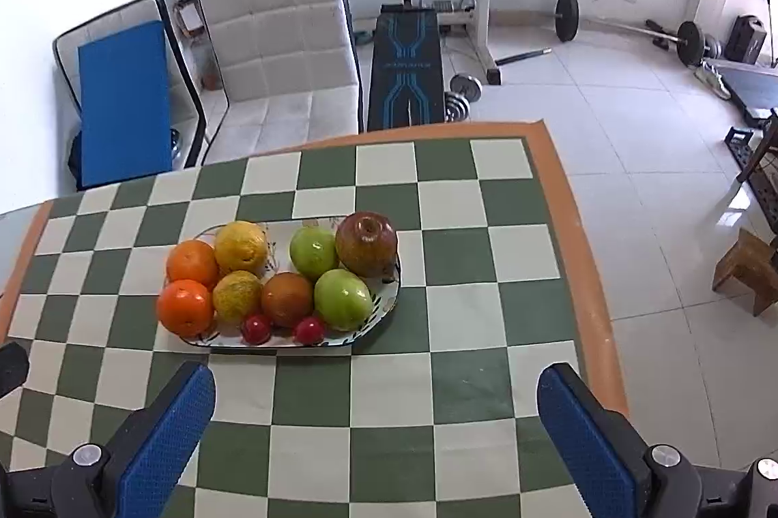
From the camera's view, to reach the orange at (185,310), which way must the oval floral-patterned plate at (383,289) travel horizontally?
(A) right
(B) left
B
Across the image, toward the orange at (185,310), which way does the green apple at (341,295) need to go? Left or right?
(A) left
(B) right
A
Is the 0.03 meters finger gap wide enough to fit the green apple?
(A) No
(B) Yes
A
